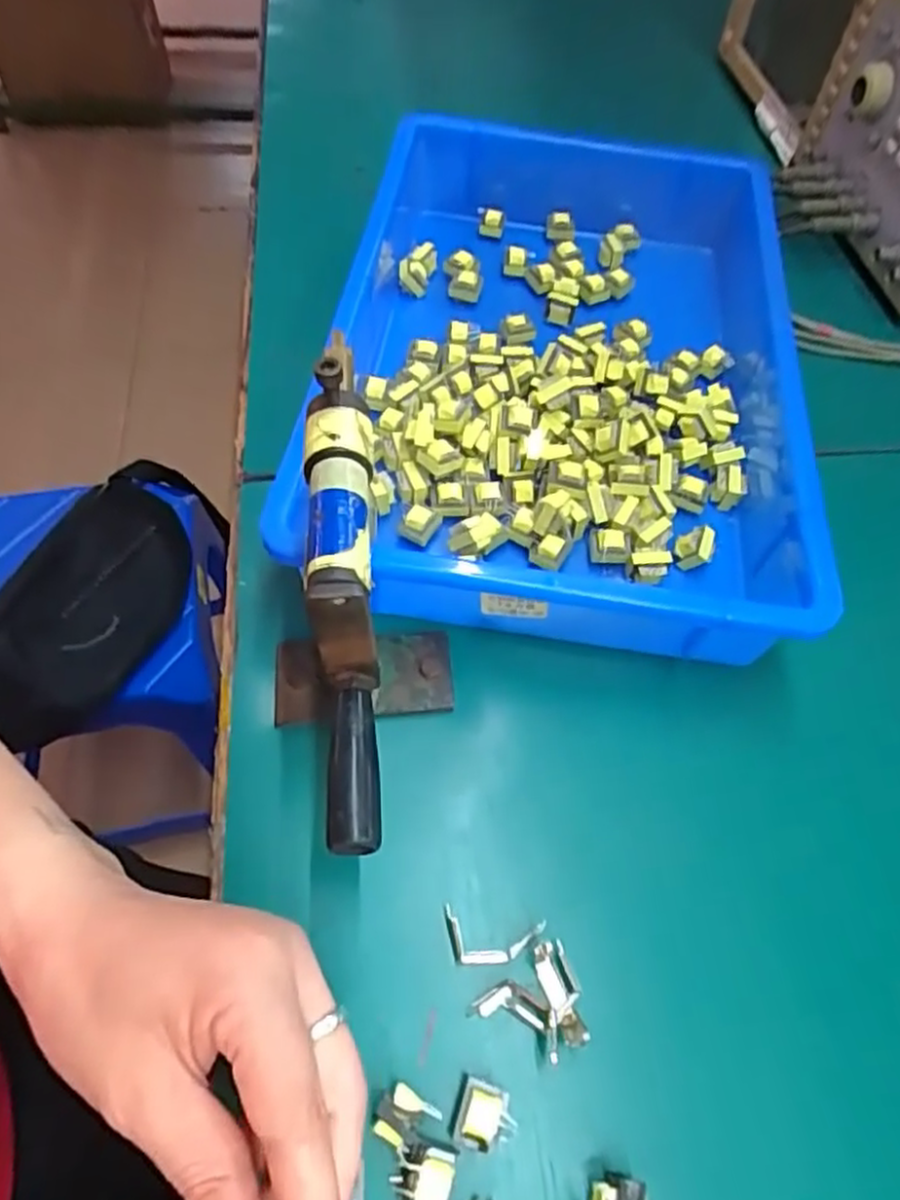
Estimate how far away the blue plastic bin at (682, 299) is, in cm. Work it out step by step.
Endpoints: (587, 139), (587, 645)
Actual size ≈ 29.1 cm
Size in pixels = 645 - 139 = 506 px
Focal length ≈ 730 px
Depth = focal length · actual size / size in pixels = 730 · 29.1 / 506 = 42.0 cm
